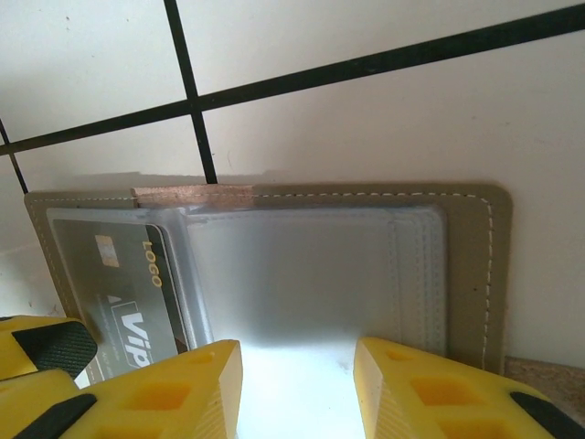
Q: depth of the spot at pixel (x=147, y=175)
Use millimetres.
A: 114
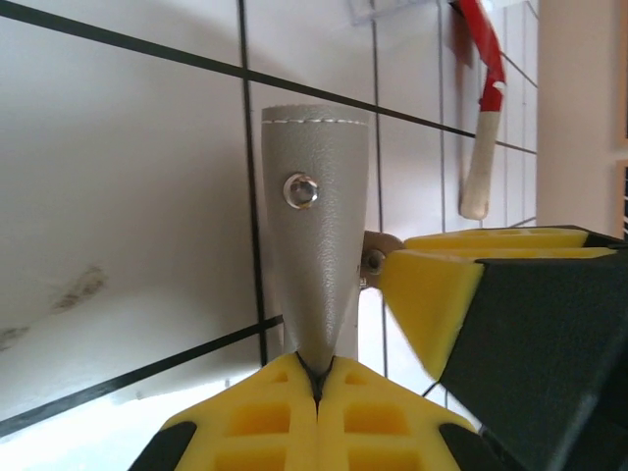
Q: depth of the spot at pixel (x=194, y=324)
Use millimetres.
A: 134
